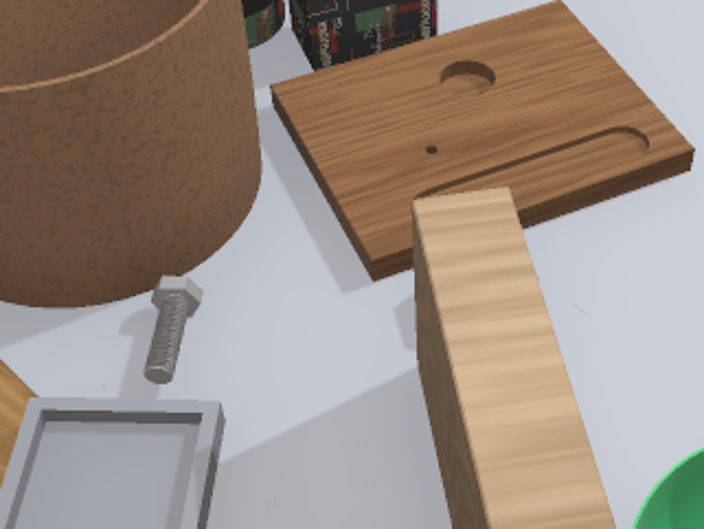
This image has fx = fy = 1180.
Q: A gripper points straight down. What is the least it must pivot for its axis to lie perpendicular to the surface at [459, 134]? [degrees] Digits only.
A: 0
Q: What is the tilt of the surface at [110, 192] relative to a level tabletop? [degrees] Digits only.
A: 89
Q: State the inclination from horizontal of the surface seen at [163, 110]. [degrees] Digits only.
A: 90
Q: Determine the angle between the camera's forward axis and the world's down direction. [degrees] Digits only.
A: 42
